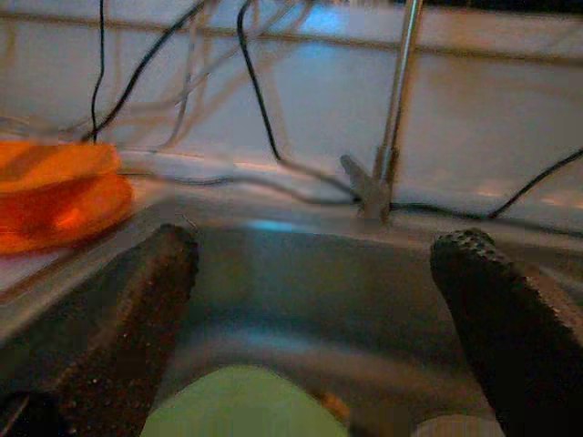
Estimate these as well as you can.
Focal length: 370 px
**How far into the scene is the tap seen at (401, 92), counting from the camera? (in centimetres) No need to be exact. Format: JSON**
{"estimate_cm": 39}

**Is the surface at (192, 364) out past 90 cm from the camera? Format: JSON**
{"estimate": false}

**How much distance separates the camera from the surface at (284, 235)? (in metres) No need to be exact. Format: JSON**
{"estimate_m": 0.42}

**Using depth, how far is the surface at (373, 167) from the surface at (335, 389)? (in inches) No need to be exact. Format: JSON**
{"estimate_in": 10}

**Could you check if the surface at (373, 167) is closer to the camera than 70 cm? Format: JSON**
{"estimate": true}

